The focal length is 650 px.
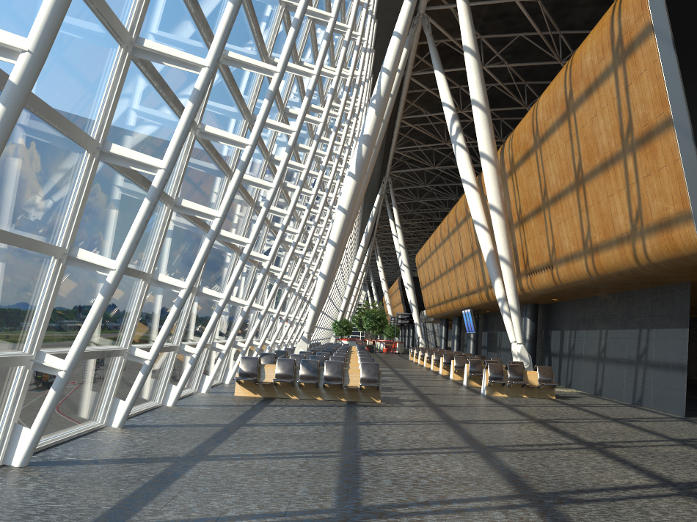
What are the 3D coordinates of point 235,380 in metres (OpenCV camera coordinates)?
(-3.27, 3.43, 18.43)

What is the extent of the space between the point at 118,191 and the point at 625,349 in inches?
572

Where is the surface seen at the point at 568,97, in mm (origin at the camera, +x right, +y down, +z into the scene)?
(5052, -3728, 15208)

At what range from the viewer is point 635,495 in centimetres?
627

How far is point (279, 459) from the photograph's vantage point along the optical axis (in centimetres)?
730

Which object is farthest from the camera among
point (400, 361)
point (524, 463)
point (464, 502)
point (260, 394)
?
point (400, 361)

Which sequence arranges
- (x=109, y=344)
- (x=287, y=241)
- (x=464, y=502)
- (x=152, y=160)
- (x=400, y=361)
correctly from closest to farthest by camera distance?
(x=464, y=502), (x=152, y=160), (x=109, y=344), (x=287, y=241), (x=400, y=361)

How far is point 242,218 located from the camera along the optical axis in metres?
14.4

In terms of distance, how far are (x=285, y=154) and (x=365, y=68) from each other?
12.5 m

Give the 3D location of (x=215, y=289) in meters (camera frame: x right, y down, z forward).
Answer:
(-2.82, 0.61, 13.75)

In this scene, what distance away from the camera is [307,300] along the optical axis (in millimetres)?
28093

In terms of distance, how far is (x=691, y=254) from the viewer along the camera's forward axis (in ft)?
36.8

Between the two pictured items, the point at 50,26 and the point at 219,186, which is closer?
the point at 50,26

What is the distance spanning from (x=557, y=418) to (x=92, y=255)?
9.66 metres

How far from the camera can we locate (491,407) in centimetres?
1408

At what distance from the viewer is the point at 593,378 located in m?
19.5

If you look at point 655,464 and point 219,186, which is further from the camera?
point 219,186

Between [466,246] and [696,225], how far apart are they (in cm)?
1914

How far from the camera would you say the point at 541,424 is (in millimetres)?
11645

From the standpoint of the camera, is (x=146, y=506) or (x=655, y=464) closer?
(x=146, y=506)

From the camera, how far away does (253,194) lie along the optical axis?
1481cm

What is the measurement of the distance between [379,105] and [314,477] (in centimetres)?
1637

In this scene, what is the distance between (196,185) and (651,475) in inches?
303
